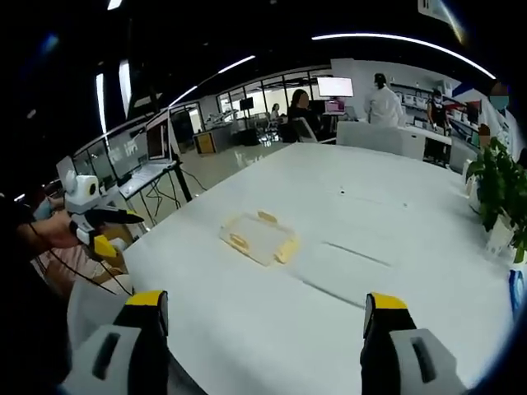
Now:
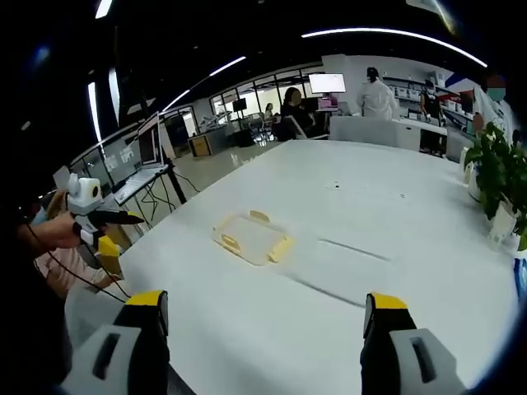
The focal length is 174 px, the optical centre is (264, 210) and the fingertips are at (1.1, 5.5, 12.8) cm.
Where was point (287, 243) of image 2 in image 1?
[294, 245]
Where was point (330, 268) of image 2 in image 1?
[334, 271]
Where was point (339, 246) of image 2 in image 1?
[343, 250]
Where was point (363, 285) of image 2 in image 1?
[365, 289]
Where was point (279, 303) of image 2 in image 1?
[285, 302]
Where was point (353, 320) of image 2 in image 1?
[354, 321]
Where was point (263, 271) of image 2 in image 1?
[270, 271]
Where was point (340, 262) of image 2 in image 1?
[344, 265]
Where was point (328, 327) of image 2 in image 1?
[332, 327]
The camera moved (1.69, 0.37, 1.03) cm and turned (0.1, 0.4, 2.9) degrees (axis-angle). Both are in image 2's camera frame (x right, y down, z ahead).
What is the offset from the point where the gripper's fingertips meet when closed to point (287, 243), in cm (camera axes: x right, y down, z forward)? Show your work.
Match in image 1: (294, 245)
Lens distortion: small
With the camera's turn undone = (294, 245) rotated by (-0.1, -0.4, -2.9) degrees = (294, 244)
Parallax in x = 294 - 287 = 7 px, too small to triangulate
Depth by eye ≈ 35.1 cm
Right of the camera ≈ 4.8 cm
Down from the camera ≈ 6.8 cm
From the fingertips = (right, down, depth) - fingertips = (4.8, 6.8, 35.1) - (1.1, 5.5, 12.8) = (3.7, 1.3, 22.3) cm
Between the fingers? no
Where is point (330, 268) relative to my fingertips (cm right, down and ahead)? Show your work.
Match in image 1: (334, 271)
Lens distortion: small
With the camera's turn undone = (334, 271) rotated by (-0.1, -0.4, -2.9) degrees = (336, 268)
Parallax in x = 336 - 330 = 6 px, too small to triangulate
Depth by eye ≈ 27.6 cm
Right of the camera ≈ 11.6 cm
Down from the camera ≈ 10.2 cm
From the fingertips = (right, down, depth) - fingertips = (11.6, 10.2, 27.6) - (1.1, 5.5, 12.8) = (10.5, 4.7, 14.8) cm
Between the fingers? no
